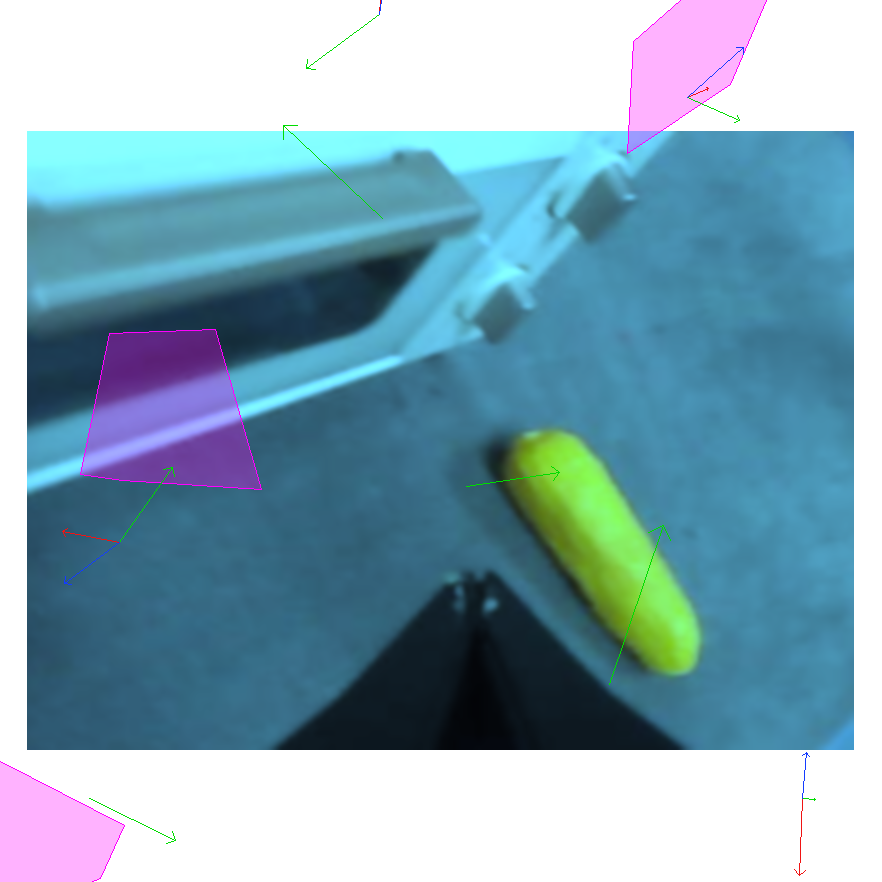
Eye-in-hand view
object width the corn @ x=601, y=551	4.4 cm.
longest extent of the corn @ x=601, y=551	14.2 cm.
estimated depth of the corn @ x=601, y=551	47.2 cm.
